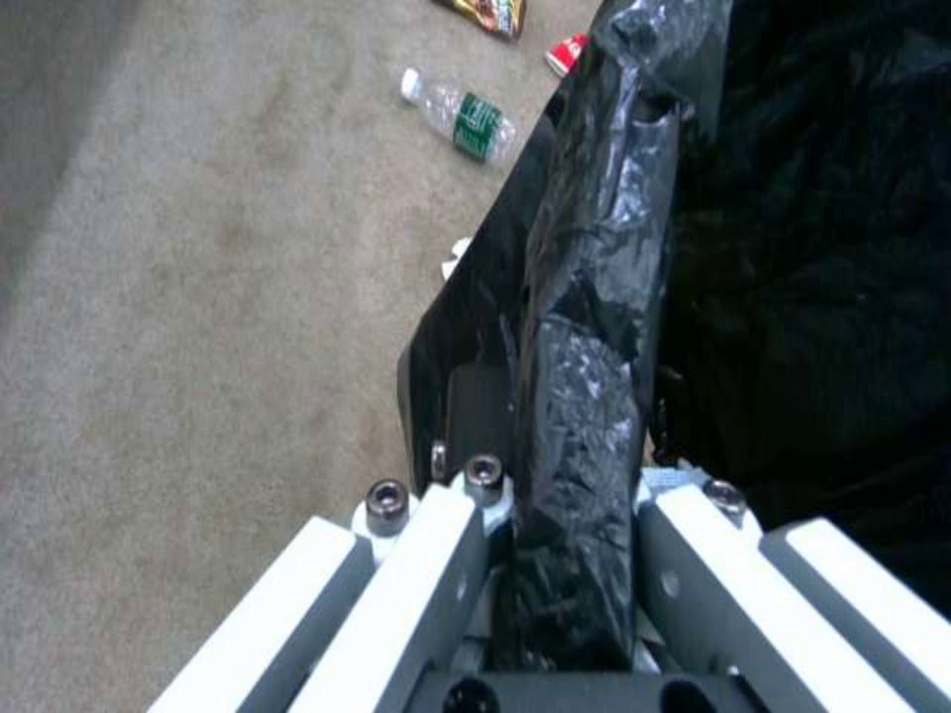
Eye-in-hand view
Measured end to end, the small bottle at 461,115 is approximately 17.6 cm.
